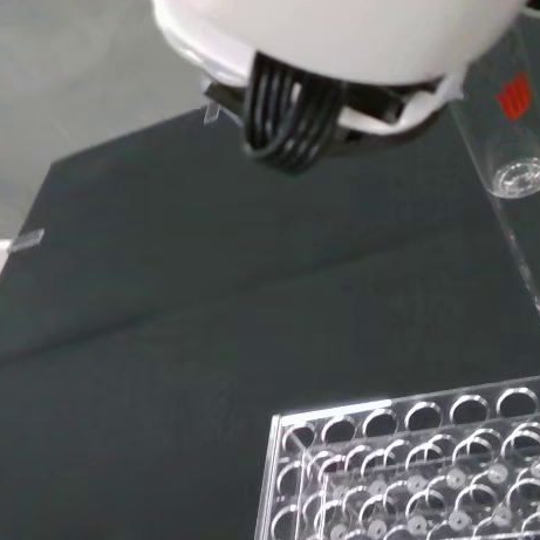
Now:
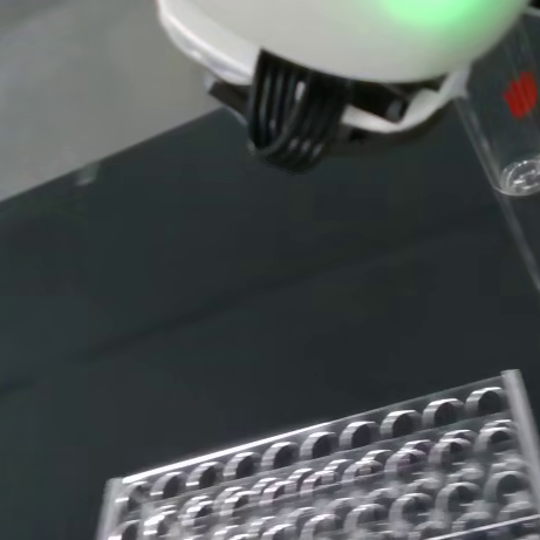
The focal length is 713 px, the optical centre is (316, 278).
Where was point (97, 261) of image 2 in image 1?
[226, 201]
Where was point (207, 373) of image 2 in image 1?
[350, 320]
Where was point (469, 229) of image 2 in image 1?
out of view
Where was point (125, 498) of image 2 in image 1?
[284, 439]
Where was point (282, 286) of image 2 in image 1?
[434, 236]
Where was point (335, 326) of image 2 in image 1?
[498, 281]
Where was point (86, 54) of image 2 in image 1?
out of view
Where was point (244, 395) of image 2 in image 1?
[392, 346]
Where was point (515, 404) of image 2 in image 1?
out of view
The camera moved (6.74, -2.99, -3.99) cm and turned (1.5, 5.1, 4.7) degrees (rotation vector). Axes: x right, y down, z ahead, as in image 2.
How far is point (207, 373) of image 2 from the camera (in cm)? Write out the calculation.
Same point in image 1: (350, 320)
Lens distortion: small
Without the rotation = (350, 320) rotated by (-1.5, -5.1, -4.7) degrees = (291, 338)
Disparity in x = 291 - 207 = 84 px
Pixels from centre = 291 - 316 = -25 px
Depth = (focal length * move right - pixels from centre * move ahead) / disparity = (713 * 6.74 - (-25) * (-3.99)) / 84 = (4805.62 - 99.75) / 84 = 4705.87 / 84 = 56.0 cm
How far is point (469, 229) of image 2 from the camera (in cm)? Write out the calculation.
Same point in image 1: out of view, so can't triangulate
Depth: about 55.8 cm
